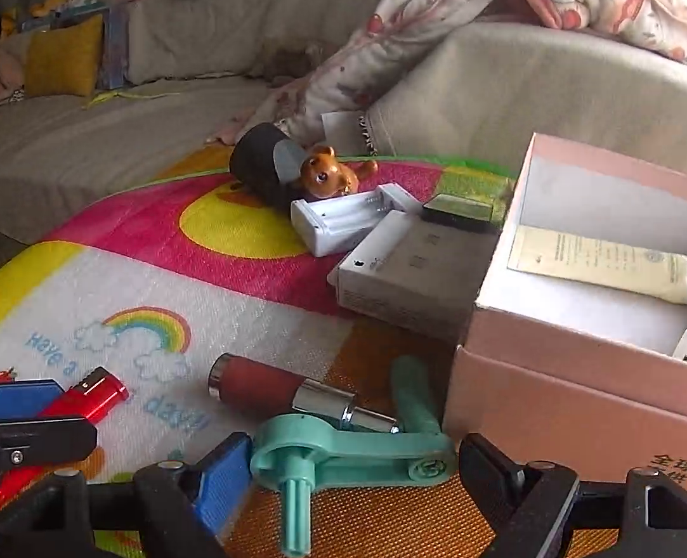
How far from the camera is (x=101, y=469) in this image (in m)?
0.158

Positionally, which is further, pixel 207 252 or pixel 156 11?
pixel 156 11

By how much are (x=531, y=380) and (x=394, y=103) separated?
31.4 cm

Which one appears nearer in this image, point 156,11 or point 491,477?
point 491,477

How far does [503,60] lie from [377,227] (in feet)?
0.713

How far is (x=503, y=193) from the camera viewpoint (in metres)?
0.350

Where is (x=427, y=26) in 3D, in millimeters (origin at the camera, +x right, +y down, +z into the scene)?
(77, -241, 399)

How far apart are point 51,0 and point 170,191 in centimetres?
187.0

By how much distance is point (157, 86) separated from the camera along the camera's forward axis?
1117 mm

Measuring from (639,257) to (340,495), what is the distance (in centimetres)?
21.5

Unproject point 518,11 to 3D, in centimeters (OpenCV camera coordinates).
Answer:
(16.0, -25.6, 37.2)

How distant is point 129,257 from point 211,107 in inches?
25.92

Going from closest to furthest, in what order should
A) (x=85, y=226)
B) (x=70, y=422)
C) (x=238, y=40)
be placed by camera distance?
(x=70, y=422)
(x=85, y=226)
(x=238, y=40)

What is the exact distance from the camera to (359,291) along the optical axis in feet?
0.738

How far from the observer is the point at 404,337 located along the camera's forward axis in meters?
0.220

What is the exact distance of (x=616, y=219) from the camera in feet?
0.889

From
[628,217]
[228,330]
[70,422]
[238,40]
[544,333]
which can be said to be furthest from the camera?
[238,40]

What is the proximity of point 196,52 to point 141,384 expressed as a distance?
1.211 metres

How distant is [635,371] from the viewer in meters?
0.116

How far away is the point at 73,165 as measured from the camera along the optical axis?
71.8 cm

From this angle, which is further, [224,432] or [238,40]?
[238,40]

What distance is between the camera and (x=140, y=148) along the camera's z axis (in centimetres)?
71.4

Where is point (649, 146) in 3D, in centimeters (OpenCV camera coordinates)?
(25.2, -11.8, 32.5)
